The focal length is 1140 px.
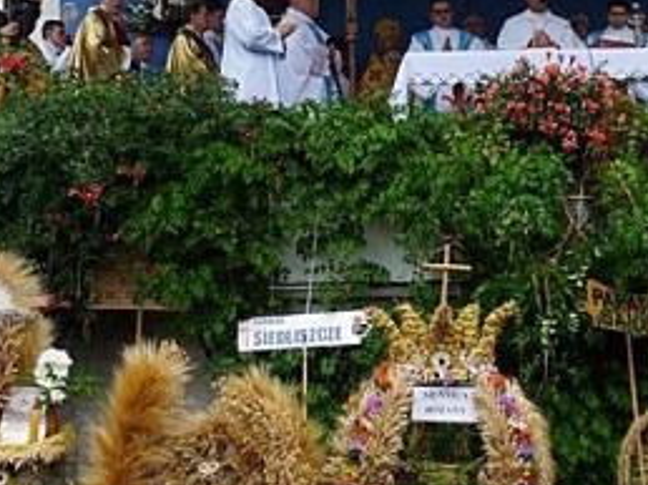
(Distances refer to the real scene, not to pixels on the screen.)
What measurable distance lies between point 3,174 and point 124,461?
6.90 ft

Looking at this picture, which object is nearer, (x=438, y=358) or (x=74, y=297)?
(x=438, y=358)

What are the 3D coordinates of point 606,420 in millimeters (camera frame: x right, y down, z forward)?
(1653, 1043, 6638)

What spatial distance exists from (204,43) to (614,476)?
6.72 m

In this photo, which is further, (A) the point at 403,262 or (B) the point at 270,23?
(B) the point at 270,23

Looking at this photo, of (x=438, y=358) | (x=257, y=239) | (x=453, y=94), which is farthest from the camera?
(x=453, y=94)

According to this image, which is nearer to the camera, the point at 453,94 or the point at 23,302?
the point at 23,302

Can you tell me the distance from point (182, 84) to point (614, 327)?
302 cm

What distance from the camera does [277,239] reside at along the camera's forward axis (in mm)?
6896

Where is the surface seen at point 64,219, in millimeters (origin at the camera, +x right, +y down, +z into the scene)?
(-1489, -143, 6895)

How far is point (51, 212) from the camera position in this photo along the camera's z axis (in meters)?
6.87

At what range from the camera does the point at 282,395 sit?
228 inches

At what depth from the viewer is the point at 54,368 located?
19.5 feet

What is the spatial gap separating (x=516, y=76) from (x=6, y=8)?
7.70 metres

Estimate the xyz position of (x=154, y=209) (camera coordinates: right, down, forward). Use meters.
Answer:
(-0.96, -0.20, 6.75)

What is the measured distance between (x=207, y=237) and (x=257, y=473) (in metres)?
1.58

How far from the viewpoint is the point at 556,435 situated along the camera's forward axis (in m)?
6.64

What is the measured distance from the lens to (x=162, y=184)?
692 cm

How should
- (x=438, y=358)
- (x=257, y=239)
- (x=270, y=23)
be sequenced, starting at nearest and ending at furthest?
(x=438, y=358)
(x=257, y=239)
(x=270, y=23)

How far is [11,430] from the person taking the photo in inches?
237

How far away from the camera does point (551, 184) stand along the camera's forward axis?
654 cm

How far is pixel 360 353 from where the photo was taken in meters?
6.73

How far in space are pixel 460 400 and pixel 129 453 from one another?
164cm
